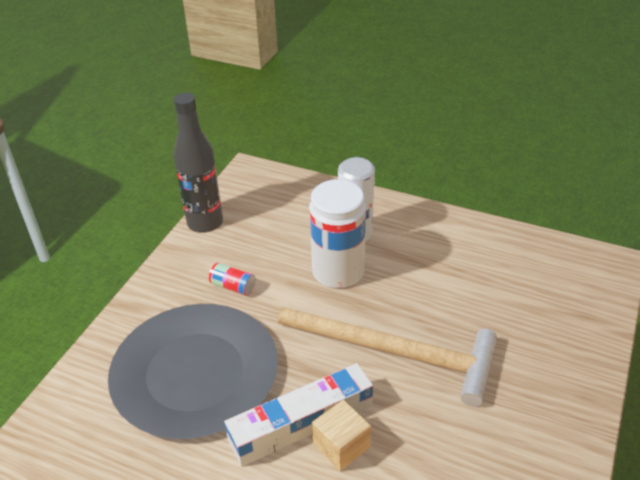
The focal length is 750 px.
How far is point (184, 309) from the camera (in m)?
1.06
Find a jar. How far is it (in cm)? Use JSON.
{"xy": [338, 233], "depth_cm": 102.1}
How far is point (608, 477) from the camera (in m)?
0.87
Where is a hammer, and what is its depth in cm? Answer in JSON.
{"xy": [407, 348], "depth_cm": 98.5}
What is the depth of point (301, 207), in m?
1.24
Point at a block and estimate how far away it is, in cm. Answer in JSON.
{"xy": [341, 435], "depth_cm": 86.0}
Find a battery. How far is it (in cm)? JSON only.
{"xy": [231, 279], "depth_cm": 107.9}
